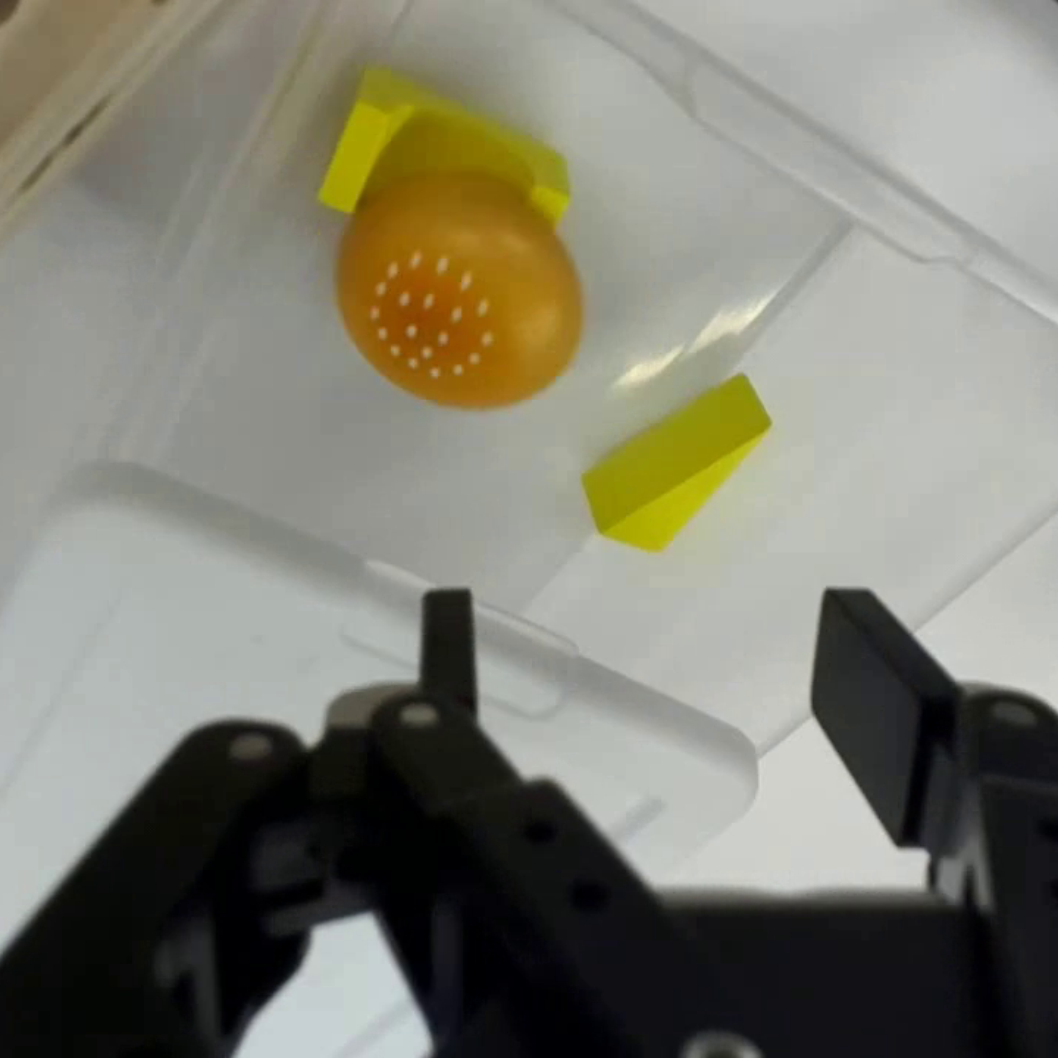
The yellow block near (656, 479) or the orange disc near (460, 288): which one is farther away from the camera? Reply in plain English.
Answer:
Between the yellow block near (656, 479) and the orange disc near (460, 288), the greater distance from the camera belongs to the yellow block.
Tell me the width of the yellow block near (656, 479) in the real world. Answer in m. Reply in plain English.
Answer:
The estimated width of the yellow block near (656, 479) is 0.030 meters.
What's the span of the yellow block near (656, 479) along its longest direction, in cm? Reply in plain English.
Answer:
The true length of the yellow block near (656, 479), not its pixel size, is 6.8 centimeters.
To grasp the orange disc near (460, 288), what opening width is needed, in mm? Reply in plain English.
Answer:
Measured across, the orange disc near (460, 288) comes to 68 millimeters.
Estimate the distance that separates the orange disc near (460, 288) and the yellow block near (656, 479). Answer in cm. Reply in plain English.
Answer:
Taking depth into account, the orange disc near (460, 288) and the yellow block near (656, 479) are 11.0 centimeters apart.
